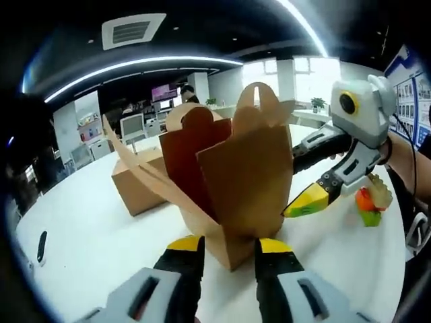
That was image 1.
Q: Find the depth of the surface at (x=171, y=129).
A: It's 13 cm away.
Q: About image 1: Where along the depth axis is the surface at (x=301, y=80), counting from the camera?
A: Estimated at 326 cm.
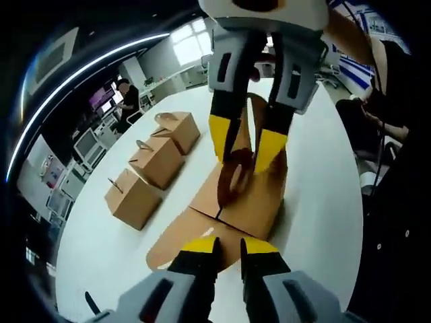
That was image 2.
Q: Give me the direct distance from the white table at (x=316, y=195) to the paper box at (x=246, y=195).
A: Straight line: 15 cm.
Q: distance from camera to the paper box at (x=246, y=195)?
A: Its depth is about 15 cm.
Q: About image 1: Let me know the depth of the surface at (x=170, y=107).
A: The surface at (x=170, y=107) sits about 269 cm away.
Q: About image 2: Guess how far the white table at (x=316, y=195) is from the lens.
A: Roughly 21 cm from the viewpoint.
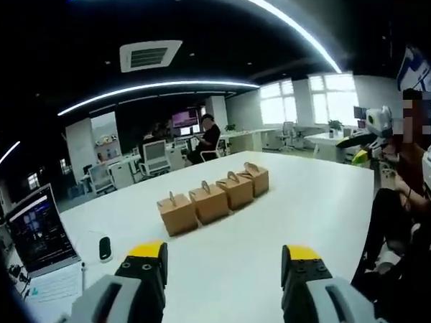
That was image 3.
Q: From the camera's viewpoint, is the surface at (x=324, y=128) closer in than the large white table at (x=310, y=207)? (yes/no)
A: No.
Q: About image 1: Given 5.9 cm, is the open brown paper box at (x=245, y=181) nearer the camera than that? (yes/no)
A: No.
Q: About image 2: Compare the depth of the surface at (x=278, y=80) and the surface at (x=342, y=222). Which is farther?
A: That's the surface at (x=342, y=222).
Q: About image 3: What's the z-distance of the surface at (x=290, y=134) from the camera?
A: Roughly 454 cm.
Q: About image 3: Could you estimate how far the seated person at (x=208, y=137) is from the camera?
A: That's 269 cm.
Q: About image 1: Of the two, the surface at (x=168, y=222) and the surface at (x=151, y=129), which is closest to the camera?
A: the surface at (x=168, y=222)
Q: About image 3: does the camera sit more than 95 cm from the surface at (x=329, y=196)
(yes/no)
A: No.
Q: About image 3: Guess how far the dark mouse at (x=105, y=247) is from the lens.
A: The camera is 33 cm from the dark mouse at (x=105, y=247).
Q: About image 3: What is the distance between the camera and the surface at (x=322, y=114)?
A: It's about 378 cm away.
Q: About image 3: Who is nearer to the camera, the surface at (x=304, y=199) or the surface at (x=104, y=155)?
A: I'd say the surface at (x=304, y=199).
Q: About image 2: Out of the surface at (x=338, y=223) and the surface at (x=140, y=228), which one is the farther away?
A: I'd go with the surface at (x=140, y=228).
